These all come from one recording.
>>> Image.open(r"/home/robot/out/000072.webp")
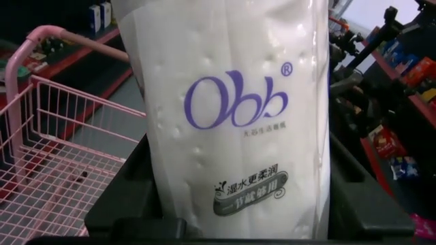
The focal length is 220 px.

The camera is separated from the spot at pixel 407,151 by 1.48m.
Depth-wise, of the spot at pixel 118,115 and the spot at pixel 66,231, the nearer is the spot at pixel 66,231.
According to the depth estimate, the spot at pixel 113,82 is 1.57m from the camera.
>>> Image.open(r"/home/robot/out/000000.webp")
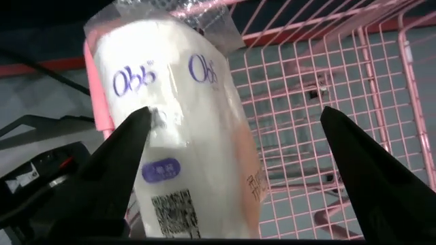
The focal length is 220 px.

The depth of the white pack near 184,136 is 0.13m.
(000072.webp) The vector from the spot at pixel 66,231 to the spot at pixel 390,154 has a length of 1.98m.
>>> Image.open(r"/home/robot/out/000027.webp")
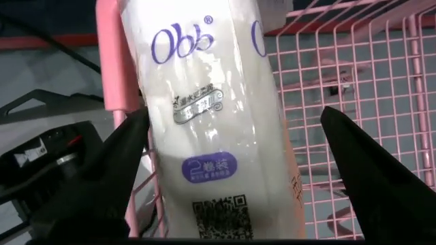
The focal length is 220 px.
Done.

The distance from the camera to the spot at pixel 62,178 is 0.63m.
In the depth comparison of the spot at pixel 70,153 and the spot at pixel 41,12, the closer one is the spot at pixel 70,153.
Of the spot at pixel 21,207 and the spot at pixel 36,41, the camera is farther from the spot at pixel 36,41.
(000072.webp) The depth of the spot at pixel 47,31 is 0.65m.
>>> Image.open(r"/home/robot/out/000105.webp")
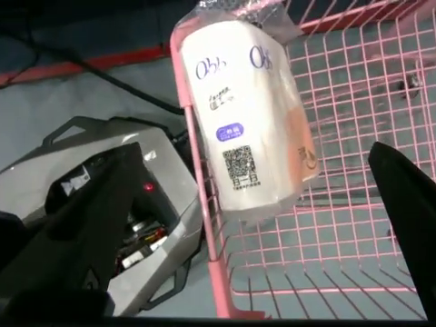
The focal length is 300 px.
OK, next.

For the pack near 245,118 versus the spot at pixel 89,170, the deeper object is the spot at pixel 89,170.
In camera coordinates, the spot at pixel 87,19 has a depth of 0.94m.
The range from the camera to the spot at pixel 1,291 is 0.06m.
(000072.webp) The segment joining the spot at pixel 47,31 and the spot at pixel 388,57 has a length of 2.38m.
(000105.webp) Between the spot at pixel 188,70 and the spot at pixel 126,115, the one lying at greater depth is the spot at pixel 126,115.
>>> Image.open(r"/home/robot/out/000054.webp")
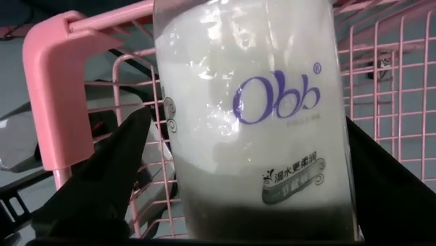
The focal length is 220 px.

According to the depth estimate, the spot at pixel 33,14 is 0.78m from the camera.
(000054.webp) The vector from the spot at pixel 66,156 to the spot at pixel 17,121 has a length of 0.76m.
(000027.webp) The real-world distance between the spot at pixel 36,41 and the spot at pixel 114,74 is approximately 0.90m.
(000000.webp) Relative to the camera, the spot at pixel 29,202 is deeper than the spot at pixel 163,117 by 0.47m.
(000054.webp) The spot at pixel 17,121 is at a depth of 0.69m.
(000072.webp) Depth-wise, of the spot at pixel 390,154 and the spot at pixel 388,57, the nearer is the spot at pixel 390,154.
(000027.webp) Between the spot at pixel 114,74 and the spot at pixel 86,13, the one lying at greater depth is the spot at pixel 86,13.
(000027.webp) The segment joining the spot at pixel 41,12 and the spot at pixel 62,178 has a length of 0.56m.
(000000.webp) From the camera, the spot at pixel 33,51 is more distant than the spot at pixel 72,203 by 0.70m.
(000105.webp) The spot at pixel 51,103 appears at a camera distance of 1.04m.
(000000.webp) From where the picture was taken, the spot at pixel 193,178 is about 0.13m away.
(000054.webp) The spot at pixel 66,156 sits 0.13m from the camera.
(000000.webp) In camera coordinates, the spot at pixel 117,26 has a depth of 0.14m.
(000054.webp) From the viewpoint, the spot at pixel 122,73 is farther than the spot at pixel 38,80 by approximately 0.69m.
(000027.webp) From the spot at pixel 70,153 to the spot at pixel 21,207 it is 0.17m.
